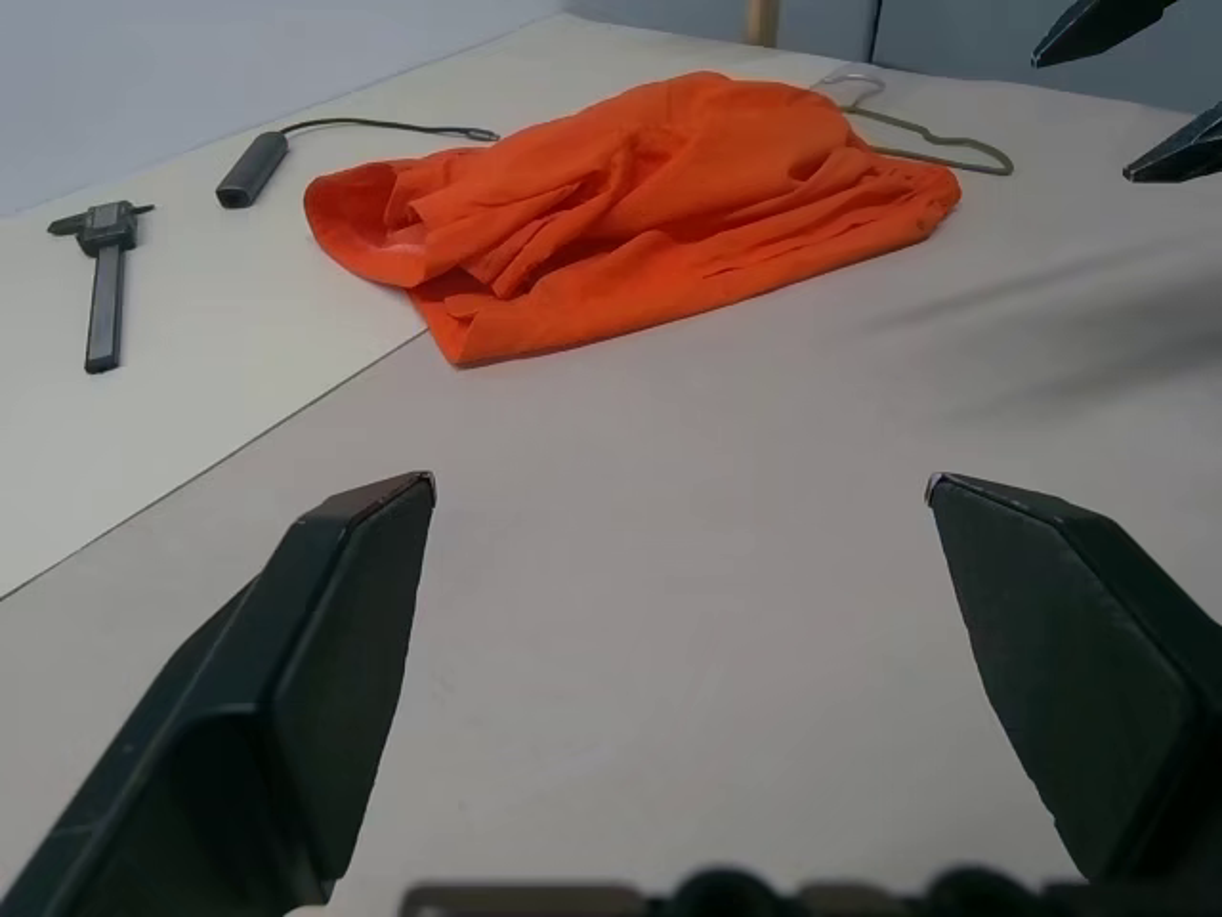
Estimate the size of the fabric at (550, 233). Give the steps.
True size ≈ 32.8 cm
Edge pixels: (379, 282), (866, 143)
Size in the image = √((866 - 379)² + (282 - 143)²) = 506 px
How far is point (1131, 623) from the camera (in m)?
0.065
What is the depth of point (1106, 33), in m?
0.275
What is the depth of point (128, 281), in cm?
47.4
